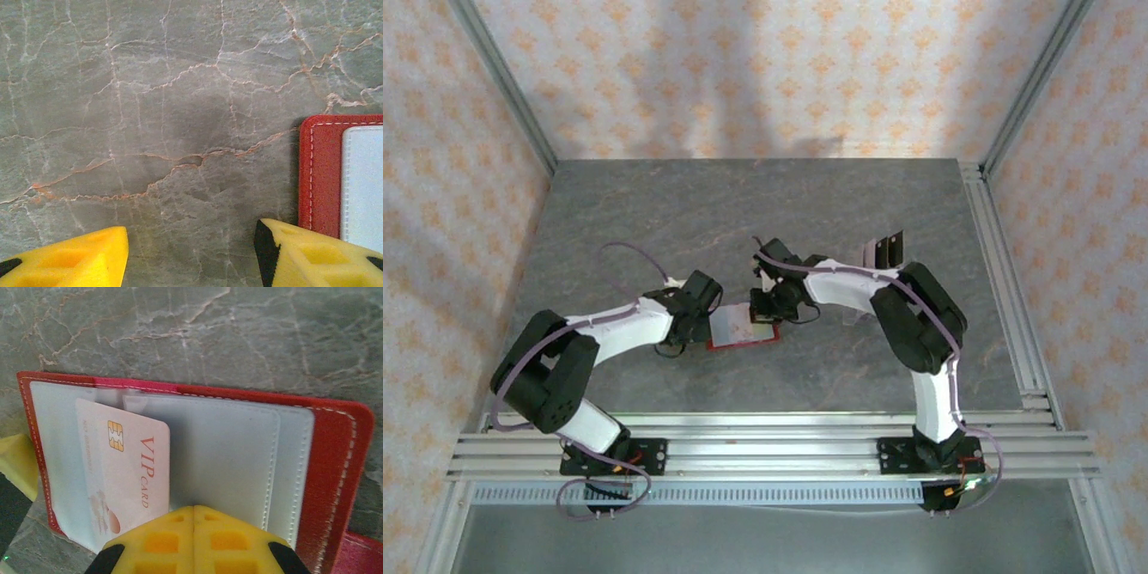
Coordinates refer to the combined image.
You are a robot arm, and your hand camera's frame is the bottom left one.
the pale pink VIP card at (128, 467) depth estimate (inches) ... 4.1
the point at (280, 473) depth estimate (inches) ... 3.0
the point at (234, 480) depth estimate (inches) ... 3.3
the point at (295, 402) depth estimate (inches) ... 2.7
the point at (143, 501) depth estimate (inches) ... 4.1
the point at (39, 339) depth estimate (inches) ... 4.7
